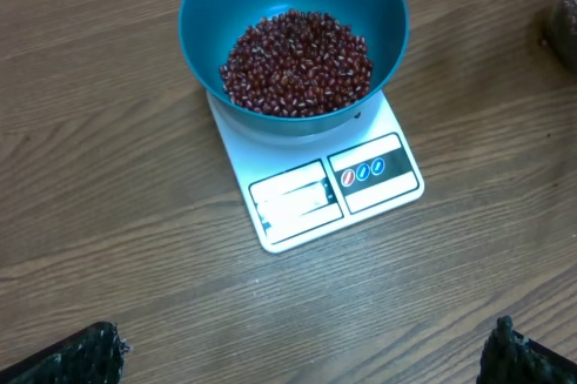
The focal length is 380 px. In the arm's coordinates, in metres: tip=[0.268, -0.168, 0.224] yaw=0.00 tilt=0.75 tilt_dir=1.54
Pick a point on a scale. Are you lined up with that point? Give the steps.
Scale: at (323, 180)
Going straight down, the gripper lands at: (297, 330)
Gap right in the picture ≈ 0.020 m
Gap up in the picture ≈ 0.125 m
Picture right, in the arm's axes = (cos(yaw), sin(yaw)) = (cos(0.00), sin(0.00)) = (1.000, 0.000)
Picture up, in the arm's axes = (-sin(yaw), cos(yaw)) = (0.000, 1.000)
Move = gap right × picture right + gap up × picture up = 0.020 × (1.000, 0.000) + 0.125 × (0.000, 1.000) = (0.020, 0.125) m
New position = tip + move = (0.268, -0.168) + (0.020, 0.125) = (0.288, -0.043) m
Length of the move = √(0.020² + 0.125²) = 0.127 m
Lined up (within 0.02 m)? 0.127 ≥ 0.02, so no
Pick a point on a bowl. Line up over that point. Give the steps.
Bowl: at (216, 19)
Going straight down, the gripper lands at: (297, 330)
Gap right in the picture ≈ -0.072 m
Gap up in the picture ≈ 0.243 m
Picture right, in the arm's axes = (cos(yaw), sin(yaw)) = (cos(0.00), sin(0.00)) = (1.000, 0.000)
Picture up, in the arm's axes = (-sin(yaw), cos(yaw)) = (0.000, 1.000)
Move = gap right × picture right + gap up × picture up = -0.072 × (1.000, 0.000) + 0.243 × (0.000, 1.000) = (-0.072, 0.243) m
New position = tip + move = (0.268, -0.168) + (-0.072, 0.243) = (0.196, 0.075) m
Length of the move = √((-0.072)² + 0.243²) = 0.253 m
Lined up already (within 0.02 m)? 0.253 ≥ 0.02, so no
